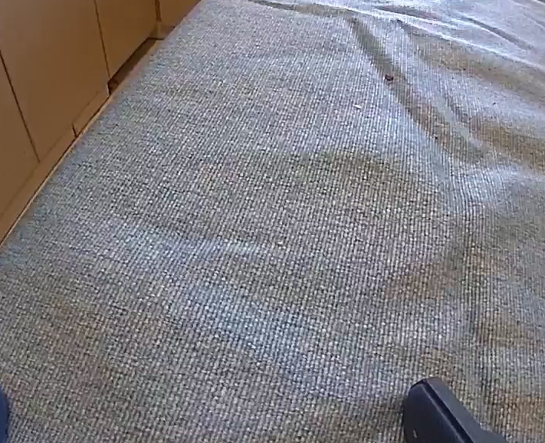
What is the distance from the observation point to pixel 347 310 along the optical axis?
0.132 m

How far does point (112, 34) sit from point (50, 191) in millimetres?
1323

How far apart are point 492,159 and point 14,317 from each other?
187mm

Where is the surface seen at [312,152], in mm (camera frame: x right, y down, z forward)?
(15, -25, 173)

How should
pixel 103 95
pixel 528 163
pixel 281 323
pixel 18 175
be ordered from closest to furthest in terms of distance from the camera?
pixel 281 323 < pixel 528 163 < pixel 18 175 < pixel 103 95

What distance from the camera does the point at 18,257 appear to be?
131 mm

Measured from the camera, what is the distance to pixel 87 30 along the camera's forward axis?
1147 millimetres

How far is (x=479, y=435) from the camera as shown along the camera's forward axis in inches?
3.36

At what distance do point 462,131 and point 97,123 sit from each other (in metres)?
0.153

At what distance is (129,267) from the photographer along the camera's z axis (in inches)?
5.25

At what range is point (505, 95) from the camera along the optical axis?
0.218 m

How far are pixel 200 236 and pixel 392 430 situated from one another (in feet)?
0.261

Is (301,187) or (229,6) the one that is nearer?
(301,187)

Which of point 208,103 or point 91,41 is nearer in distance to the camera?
point 208,103

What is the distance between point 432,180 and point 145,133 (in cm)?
10.9

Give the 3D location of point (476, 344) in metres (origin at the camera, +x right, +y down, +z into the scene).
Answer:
(0.062, 0.035, 0.128)

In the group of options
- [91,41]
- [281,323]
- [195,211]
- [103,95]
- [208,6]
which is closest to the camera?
[281,323]

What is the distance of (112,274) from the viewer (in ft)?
0.429

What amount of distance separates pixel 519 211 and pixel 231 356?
12.3cm

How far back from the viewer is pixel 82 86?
47.40 inches

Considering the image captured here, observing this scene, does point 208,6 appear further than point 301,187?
Yes

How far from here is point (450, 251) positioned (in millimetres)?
150

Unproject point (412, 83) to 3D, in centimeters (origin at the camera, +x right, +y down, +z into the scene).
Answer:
(6.7, -6.5, 21.1)
